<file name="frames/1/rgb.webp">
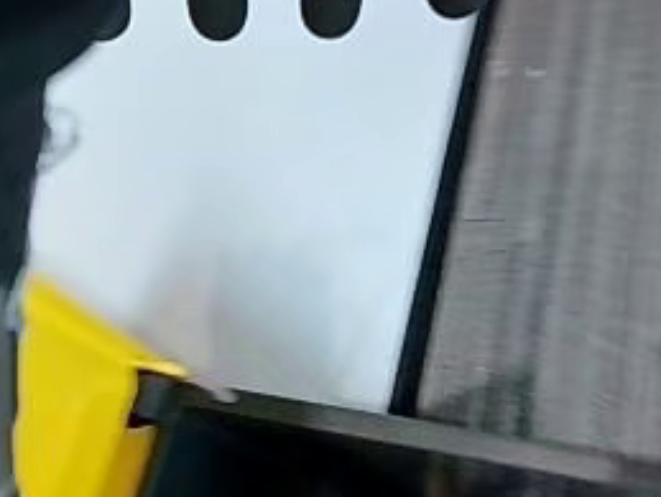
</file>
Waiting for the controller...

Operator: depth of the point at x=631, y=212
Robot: around 73.9 cm
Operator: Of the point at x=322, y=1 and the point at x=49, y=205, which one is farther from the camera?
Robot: the point at x=49, y=205
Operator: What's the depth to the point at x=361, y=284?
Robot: around 72.0 cm
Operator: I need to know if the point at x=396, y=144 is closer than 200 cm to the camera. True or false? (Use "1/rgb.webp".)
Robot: true
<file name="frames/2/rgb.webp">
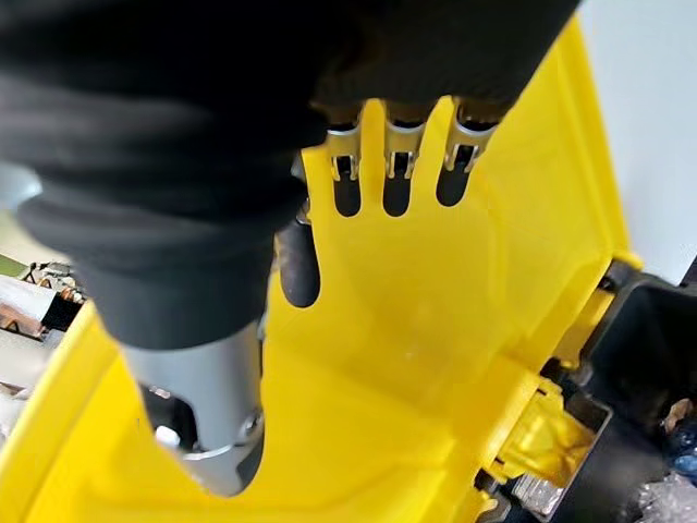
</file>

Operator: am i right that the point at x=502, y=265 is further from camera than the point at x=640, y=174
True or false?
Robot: false
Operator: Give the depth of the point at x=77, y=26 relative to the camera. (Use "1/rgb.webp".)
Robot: around 5.7 cm
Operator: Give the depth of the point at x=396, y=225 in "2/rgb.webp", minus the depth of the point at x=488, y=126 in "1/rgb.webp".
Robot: -64.0 cm
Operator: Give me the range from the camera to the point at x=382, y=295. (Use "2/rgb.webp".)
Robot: around 21.1 cm
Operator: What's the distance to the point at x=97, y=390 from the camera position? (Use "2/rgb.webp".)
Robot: around 13.9 cm
